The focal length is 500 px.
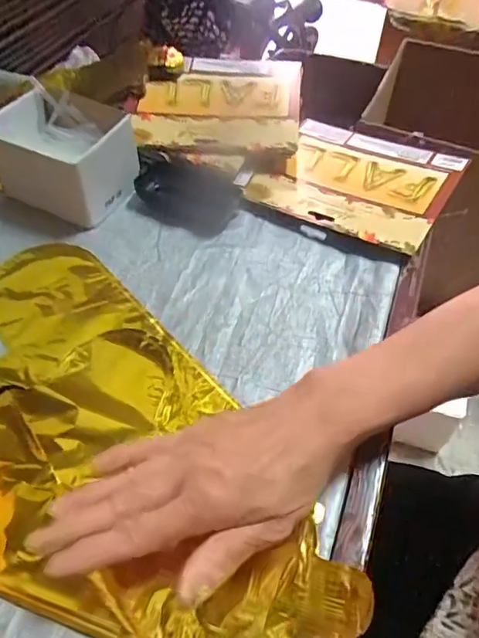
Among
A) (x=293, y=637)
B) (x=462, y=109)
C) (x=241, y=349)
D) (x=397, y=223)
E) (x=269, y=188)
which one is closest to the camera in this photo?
(x=293, y=637)

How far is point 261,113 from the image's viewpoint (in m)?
0.546

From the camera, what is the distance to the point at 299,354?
0.406 m

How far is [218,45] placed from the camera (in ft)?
3.835

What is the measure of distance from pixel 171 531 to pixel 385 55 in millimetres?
1447

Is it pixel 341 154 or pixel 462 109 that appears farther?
pixel 462 109

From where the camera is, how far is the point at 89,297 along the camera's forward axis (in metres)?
0.443

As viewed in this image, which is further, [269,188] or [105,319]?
[269,188]

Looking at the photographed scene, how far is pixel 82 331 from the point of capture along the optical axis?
0.421 metres

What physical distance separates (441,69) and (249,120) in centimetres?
86.7

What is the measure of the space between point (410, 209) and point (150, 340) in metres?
0.277

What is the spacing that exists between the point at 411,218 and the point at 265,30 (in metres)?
1.092

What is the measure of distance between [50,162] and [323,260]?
26.5cm

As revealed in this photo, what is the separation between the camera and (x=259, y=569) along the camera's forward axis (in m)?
0.306

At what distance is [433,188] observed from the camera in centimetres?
49.5

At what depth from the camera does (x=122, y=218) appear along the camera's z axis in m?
0.516

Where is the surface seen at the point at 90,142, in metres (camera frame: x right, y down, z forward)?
(-0.153, -0.181, 0.511)

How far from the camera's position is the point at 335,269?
0.461 meters

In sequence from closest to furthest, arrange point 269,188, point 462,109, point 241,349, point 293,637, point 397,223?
point 293,637 → point 241,349 → point 397,223 → point 269,188 → point 462,109

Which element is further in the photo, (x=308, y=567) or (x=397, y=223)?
(x=397, y=223)

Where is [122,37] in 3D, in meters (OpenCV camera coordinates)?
(-0.250, -0.602, 1.065)

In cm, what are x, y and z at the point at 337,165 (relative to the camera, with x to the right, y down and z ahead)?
(10.5, -16.5, 53.6)

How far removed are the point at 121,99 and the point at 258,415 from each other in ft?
1.372
